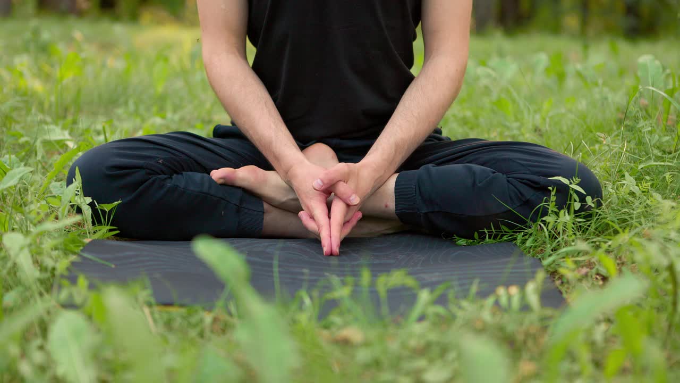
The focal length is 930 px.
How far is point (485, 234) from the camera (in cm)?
134.8
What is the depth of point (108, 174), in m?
1.32
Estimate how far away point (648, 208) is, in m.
1.29
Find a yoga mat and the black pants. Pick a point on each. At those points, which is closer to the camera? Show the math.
Yoga mat: pixel (315, 269), depth ≈ 119.2 cm
Black pants: pixel (235, 211), depth ≈ 135.2 cm
Comparison: 119.2 < 135.2
Closer to the camera: yoga mat
